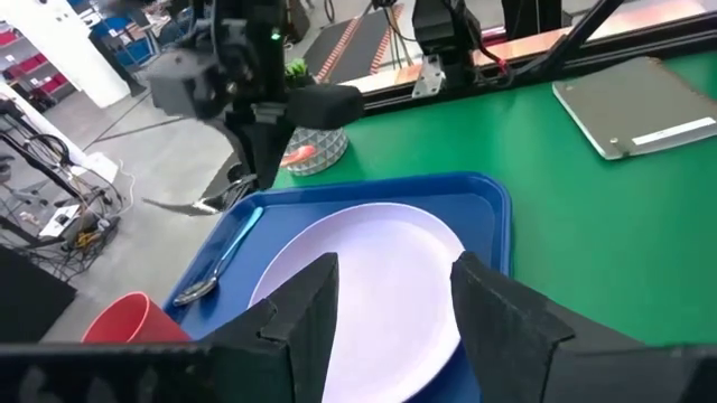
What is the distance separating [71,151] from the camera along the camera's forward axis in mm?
3267

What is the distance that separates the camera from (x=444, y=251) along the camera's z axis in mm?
388

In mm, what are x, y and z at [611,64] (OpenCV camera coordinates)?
(377, -213, 543)

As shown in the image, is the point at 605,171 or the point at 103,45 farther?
the point at 103,45

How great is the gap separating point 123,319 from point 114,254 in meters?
2.874

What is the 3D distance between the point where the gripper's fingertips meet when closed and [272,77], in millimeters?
224

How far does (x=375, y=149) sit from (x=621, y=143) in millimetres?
349

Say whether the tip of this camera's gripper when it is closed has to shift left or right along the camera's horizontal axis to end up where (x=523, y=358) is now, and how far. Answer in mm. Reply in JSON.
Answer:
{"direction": "right", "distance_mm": 19}

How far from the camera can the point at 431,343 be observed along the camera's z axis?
337 millimetres

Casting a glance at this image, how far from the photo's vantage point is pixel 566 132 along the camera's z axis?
482mm

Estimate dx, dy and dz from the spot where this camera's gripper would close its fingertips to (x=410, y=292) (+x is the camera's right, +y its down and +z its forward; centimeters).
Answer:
(4.2, 7.5, 27.8)

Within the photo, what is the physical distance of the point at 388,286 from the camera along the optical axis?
40.5 centimetres

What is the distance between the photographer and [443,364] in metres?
0.296

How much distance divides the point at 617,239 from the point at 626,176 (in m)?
0.092

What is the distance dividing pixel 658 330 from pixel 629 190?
0.526 ft

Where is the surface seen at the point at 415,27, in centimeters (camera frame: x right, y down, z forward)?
(8.2, -27.2, 55.4)

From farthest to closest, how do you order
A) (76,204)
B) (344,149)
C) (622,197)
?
(76,204) > (344,149) > (622,197)

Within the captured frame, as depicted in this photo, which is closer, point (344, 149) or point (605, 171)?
point (605, 171)

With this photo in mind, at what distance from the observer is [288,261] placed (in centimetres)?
45.6

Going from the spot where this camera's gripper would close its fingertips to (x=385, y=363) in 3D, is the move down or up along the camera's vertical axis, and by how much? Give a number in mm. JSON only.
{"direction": "down", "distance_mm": 132}

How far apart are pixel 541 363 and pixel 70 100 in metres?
7.346

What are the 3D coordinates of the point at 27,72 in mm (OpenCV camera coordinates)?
(-4543, -1805, 4889)

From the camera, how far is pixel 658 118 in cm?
42.9

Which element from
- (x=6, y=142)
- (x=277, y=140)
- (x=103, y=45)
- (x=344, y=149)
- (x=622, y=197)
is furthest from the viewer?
(x=103, y=45)

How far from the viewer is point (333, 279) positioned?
91 millimetres

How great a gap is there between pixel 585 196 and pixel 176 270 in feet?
7.964

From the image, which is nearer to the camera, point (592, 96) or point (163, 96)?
point (163, 96)
